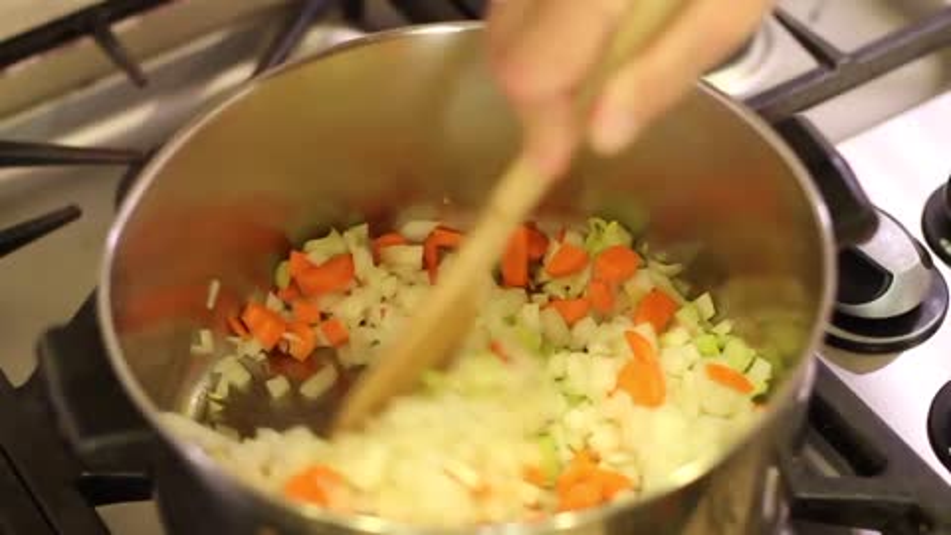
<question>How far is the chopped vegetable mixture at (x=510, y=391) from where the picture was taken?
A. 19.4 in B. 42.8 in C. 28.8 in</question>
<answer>C. 28.8 in</answer>
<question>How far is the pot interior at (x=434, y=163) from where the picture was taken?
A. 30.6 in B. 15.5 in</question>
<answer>A. 30.6 in</answer>
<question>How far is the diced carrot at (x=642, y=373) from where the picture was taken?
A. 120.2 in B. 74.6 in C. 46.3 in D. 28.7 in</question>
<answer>D. 28.7 in</answer>
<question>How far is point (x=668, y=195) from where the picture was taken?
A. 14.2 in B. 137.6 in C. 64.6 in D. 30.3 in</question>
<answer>D. 30.3 in</answer>
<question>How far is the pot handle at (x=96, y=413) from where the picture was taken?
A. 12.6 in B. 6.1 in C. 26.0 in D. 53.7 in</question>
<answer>C. 26.0 in</answer>
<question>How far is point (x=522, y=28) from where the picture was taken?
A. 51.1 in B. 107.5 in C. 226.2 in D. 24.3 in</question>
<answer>D. 24.3 in</answer>
